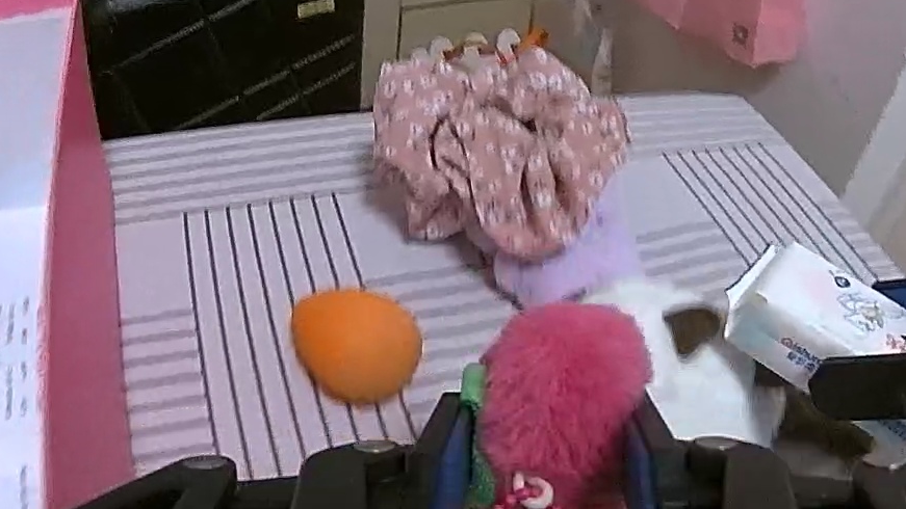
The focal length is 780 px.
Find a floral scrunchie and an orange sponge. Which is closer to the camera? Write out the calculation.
Floral scrunchie: pixel (498, 161), depth ≈ 29.8 cm
Orange sponge: pixel (358, 343), depth ≈ 25.8 cm
Depths: 25.8 < 29.8
Answer: orange sponge
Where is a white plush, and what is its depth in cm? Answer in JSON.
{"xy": [696, 358], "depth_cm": 23.1}
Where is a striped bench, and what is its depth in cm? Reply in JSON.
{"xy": [238, 255], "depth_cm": 31.6}
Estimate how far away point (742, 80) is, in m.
1.032
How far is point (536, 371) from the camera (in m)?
0.141
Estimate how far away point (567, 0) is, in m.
1.251
